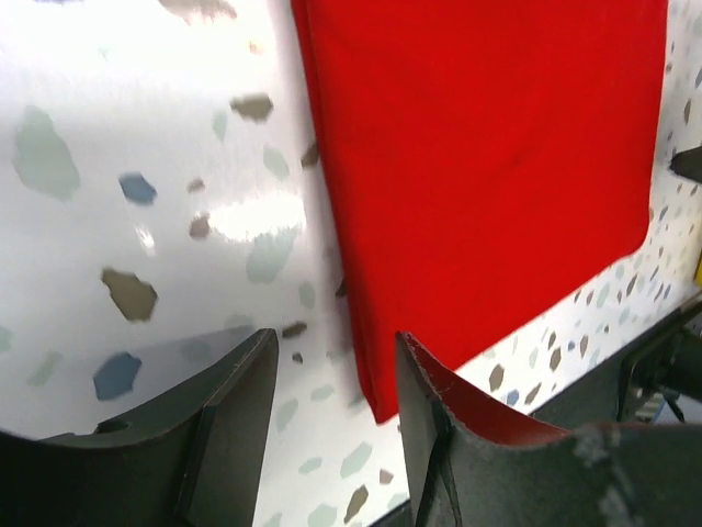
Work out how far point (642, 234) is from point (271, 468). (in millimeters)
273

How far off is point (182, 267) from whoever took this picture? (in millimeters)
130

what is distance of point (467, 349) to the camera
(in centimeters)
21.0

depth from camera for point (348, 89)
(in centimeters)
13.9

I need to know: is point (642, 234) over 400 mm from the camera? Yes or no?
No.

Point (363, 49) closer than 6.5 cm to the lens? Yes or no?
No.

